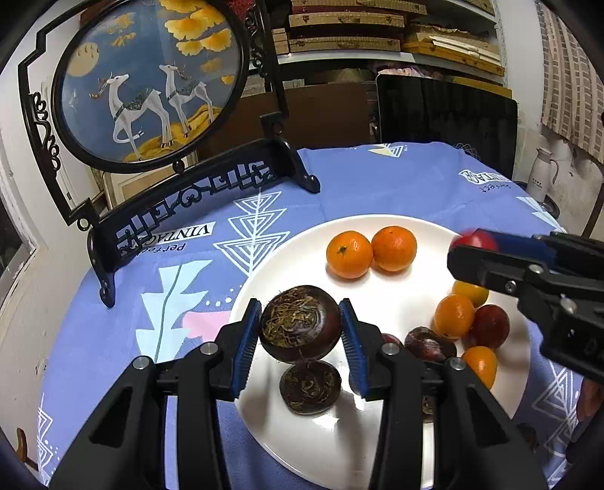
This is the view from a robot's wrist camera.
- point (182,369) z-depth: 2.5 inches.
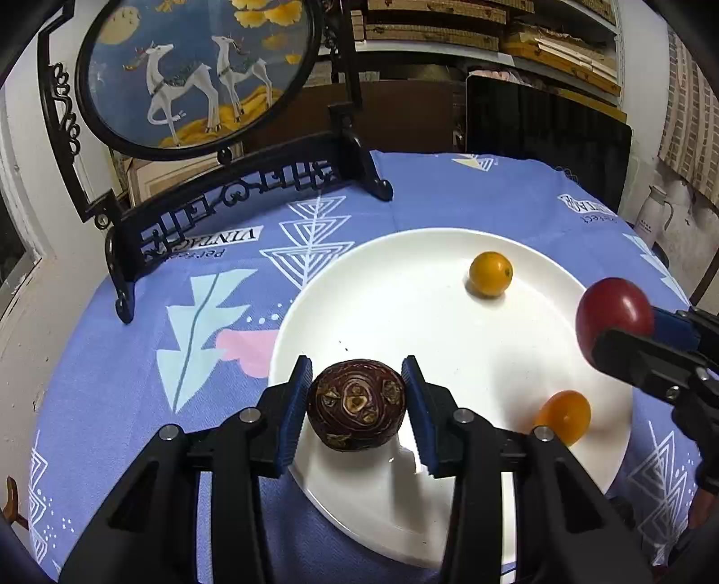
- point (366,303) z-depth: 8.5 inches.
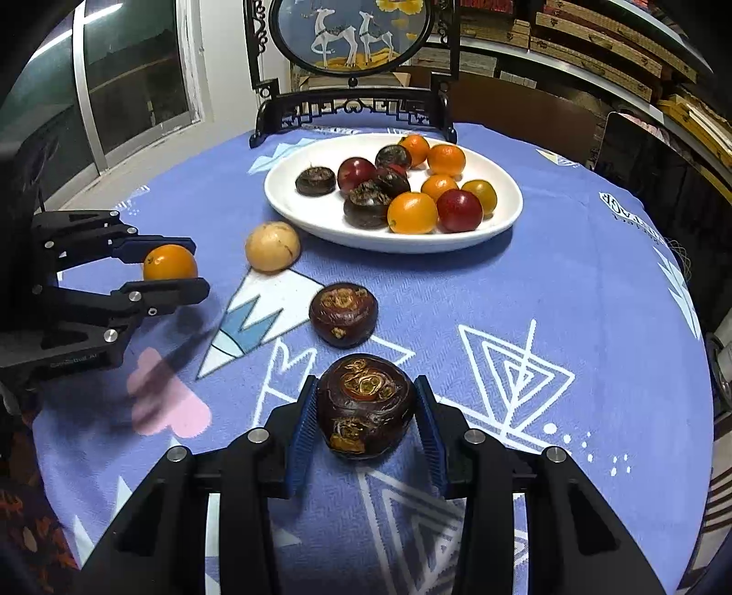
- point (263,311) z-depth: 7.1 inches.
